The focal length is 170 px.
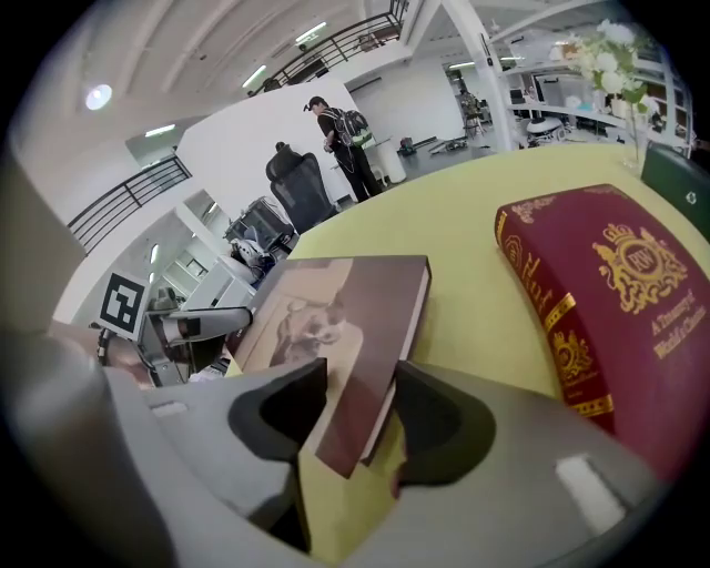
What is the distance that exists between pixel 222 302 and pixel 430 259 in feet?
3.011

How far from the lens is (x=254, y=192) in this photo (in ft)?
10.169

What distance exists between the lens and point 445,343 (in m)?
0.128

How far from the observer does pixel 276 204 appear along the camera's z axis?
312.6 centimetres

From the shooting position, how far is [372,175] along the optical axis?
202.1 cm

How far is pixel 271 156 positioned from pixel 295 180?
8.161 ft

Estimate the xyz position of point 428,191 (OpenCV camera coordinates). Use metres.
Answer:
(0.149, -0.186, 0.319)

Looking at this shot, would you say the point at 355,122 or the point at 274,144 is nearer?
the point at 355,122

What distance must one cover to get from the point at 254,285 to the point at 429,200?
154.7 cm

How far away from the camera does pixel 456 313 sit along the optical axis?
14.0 cm

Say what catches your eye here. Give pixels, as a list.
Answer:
- red book (620, 288)

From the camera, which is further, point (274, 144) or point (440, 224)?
point (274, 144)

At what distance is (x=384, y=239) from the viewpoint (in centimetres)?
27.8

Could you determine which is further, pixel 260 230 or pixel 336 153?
pixel 260 230

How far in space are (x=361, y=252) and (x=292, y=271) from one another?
0.407 feet

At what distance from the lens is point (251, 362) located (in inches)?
6.45

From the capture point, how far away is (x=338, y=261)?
158mm

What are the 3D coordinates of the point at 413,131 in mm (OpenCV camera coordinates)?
(1593, -4346, 3858)
